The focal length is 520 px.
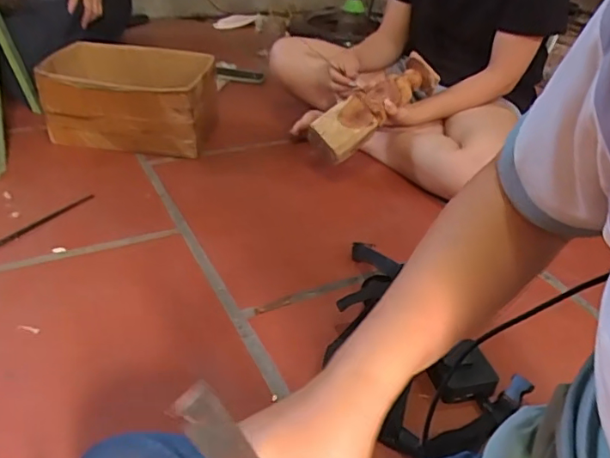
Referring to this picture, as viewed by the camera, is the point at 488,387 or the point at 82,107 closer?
the point at 488,387

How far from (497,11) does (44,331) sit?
0.99 m

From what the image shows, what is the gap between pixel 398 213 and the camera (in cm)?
97.3

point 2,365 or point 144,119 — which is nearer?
point 2,365

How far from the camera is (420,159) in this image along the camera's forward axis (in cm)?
101.8

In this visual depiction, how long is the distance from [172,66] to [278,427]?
43.32 inches

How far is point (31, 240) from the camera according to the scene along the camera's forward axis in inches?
33.68

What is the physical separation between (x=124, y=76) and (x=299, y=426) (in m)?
1.13

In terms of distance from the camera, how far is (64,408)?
613 mm

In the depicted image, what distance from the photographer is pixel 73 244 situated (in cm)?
85.3

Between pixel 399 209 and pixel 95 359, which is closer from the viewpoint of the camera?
pixel 95 359

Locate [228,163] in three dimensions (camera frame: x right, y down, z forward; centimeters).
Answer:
(-15.7, -13.4, 110.6)

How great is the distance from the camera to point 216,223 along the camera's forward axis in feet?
2.98

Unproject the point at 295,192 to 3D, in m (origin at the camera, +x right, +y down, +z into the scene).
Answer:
(-0.018, -0.071, 1.052)

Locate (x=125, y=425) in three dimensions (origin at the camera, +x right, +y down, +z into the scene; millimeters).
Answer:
(-207, 229, 607)

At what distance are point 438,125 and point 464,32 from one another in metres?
0.21

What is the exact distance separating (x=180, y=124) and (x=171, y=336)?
1.677 feet

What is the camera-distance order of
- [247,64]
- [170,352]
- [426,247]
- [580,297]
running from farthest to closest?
1. [247,64]
2. [580,297]
3. [170,352]
4. [426,247]

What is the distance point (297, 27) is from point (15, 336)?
1.65m

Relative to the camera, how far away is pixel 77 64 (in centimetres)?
115.9

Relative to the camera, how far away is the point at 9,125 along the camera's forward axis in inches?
45.97

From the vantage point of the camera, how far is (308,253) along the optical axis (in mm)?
883

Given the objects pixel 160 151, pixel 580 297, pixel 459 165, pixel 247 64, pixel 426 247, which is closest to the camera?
pixel 426 247
